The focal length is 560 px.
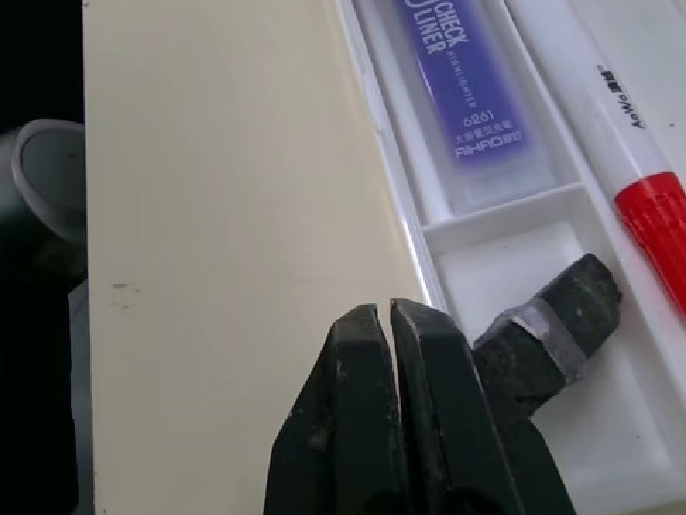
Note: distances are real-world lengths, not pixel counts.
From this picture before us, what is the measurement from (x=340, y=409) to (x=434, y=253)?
7.9cm

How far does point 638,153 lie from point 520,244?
3.4cm

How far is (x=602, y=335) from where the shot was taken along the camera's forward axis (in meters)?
0.115

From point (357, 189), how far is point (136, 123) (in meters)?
0.077

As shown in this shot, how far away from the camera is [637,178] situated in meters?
0.127

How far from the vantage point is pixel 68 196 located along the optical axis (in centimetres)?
33.0

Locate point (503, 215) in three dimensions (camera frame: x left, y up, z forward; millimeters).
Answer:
(-39, 10, 137)

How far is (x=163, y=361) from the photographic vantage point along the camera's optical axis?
0.479 ft

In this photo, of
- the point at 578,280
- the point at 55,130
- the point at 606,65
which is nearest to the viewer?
the point at 578,280

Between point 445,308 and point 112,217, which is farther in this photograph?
point 112,217

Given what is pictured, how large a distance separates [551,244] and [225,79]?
0.361 ft

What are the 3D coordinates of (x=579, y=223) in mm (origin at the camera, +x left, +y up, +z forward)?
(-58, 8, 136)

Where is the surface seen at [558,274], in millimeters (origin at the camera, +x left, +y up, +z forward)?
(-52, -4, 134)

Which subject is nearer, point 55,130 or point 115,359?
point 115,359

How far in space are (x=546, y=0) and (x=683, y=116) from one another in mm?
47

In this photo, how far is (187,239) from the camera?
0.157 metres

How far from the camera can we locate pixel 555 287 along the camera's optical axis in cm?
11.9

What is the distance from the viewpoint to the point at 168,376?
0.144 metres

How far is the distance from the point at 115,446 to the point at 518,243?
11.4cm

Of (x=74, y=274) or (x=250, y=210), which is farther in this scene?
(x=74, y=274)

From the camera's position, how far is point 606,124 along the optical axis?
0.443 feet

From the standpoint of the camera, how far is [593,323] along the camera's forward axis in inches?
4.51

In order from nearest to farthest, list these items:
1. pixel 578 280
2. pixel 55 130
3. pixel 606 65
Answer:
pixel 578 280
pixel 606 65
pixel 55 130
